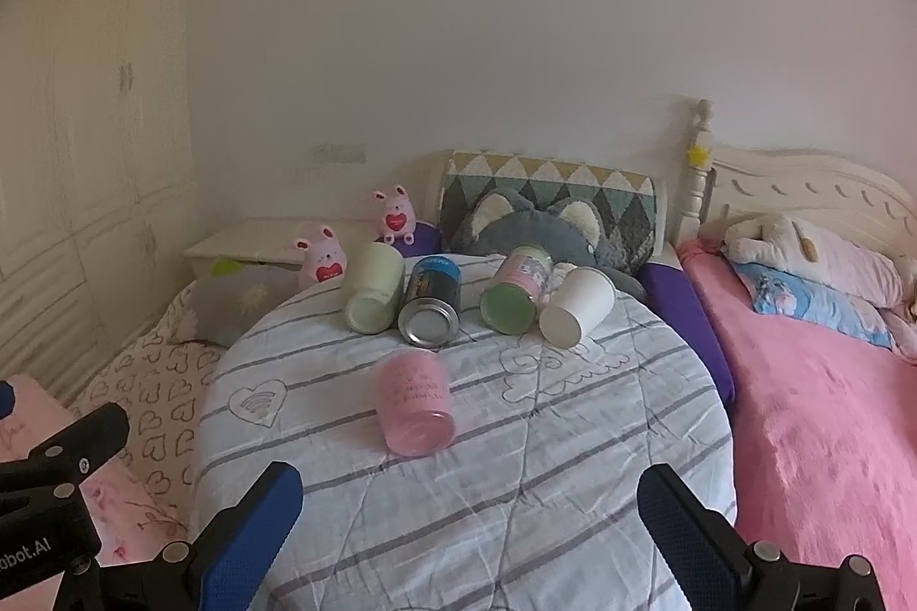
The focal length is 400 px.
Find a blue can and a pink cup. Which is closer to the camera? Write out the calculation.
Blue can: at (431, 302), depth ≈ 41.2 cm
Pink cup: at (414, 406), depth ≈ 29.4 cm
Compare the depths: 29.4 < 41.2
Closer: pink cup
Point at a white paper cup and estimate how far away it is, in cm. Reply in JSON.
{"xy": [576, 305], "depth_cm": 42.3}
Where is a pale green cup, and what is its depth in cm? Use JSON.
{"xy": [375, 289], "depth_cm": 43.2}
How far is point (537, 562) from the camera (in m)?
0.236
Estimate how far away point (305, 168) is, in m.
1.488
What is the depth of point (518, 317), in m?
0.452
